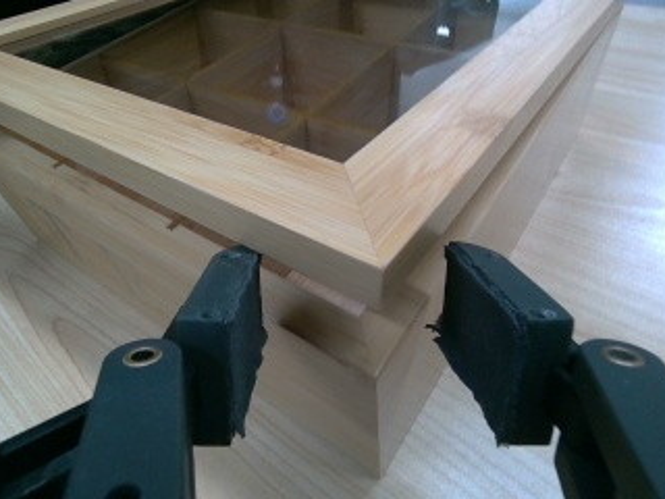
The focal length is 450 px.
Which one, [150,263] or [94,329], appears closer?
[150,263]

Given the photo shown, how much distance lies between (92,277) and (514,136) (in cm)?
21.0

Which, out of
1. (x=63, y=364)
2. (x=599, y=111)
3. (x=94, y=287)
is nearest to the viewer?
(x=63, y=364)

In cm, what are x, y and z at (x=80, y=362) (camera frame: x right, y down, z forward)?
(-11.3, 5.1, 19.7)

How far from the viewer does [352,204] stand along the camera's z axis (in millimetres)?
87

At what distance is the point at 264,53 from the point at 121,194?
0.447 feet

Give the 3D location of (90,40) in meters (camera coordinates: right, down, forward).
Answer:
(-0.122, -0.106, 0.222)

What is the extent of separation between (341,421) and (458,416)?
60mm

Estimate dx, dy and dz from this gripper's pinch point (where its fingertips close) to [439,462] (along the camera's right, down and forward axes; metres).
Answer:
(0.032, 0.067, 0.044)

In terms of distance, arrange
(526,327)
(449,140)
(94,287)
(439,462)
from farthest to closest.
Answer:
(94,287) → (439,462) → (449,140) → (526,327)

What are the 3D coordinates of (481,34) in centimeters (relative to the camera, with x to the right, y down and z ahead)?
(7.6, -11.0, 23.2)

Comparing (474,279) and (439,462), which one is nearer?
(474,279)

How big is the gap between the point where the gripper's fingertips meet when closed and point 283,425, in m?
0.086

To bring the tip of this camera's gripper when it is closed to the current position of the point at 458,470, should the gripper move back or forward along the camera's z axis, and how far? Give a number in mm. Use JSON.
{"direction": "forward", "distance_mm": 42}

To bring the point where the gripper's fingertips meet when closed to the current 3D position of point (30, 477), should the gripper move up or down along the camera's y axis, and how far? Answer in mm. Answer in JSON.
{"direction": "down", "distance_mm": 22}

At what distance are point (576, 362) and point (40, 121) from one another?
14.4 centimetres

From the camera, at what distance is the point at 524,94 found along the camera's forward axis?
120 mm

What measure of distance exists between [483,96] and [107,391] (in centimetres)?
11.0

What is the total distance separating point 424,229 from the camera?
0.085 meters

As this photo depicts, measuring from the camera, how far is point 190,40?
0.267 m

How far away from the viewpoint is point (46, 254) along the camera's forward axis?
0.246m

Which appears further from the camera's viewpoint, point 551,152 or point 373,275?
point 551,152

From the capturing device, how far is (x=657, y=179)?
241mm

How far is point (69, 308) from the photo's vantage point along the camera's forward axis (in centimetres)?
21.8

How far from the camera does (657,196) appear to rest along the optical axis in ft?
0.763

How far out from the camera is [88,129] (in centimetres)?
11.4

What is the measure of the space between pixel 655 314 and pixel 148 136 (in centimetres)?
20.1
